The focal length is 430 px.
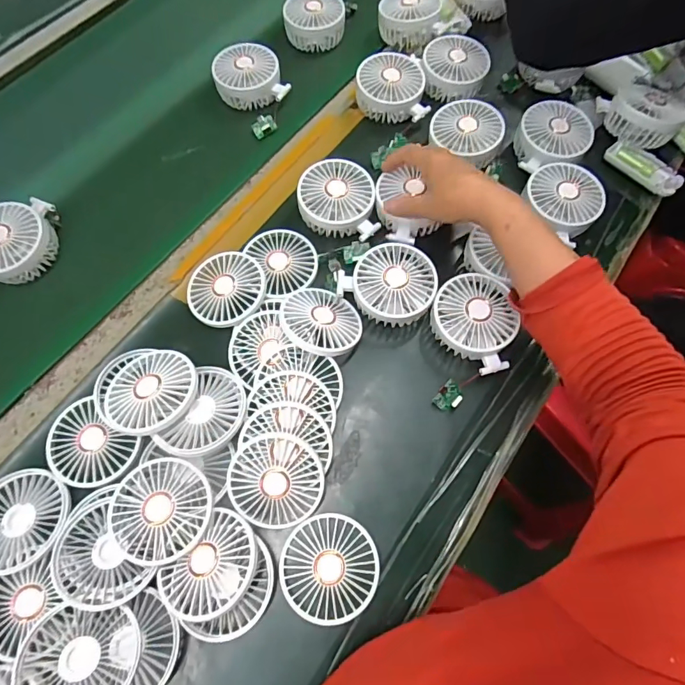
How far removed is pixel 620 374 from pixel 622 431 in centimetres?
5.5

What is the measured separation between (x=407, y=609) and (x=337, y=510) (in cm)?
10.2

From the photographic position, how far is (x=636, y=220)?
0.53 metres

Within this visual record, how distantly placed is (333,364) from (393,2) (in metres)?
0.51

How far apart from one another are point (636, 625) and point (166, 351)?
408 millimetres

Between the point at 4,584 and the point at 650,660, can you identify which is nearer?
the point at 650,660

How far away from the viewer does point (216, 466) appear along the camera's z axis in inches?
16.66

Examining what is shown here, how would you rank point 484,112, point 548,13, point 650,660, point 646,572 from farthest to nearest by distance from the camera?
point 484,112
point 548,13
point 646,572
point 650,660

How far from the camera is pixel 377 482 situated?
1.402 feet

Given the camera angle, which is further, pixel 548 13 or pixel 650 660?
pixel 548 13

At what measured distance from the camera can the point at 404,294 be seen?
0.45 m

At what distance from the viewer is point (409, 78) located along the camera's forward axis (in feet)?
1.79

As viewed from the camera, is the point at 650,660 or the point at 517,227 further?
the point at 517,227

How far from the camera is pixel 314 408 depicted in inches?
16.46

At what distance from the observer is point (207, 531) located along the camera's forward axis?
0.39 m

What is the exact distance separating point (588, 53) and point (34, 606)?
772mm

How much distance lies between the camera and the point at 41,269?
501 millimetres

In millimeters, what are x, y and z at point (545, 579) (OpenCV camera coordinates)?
(124, 144, 264)

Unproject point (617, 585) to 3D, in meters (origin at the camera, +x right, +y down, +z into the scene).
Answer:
(0.143, 0.127, 0.226)

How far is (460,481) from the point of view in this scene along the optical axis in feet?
1.39

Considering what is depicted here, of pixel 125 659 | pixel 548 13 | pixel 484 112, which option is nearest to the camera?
pixel 125 659

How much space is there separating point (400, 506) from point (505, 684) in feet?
0.65

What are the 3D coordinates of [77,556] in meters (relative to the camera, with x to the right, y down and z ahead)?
(-0.236, 0.190, 0.386)
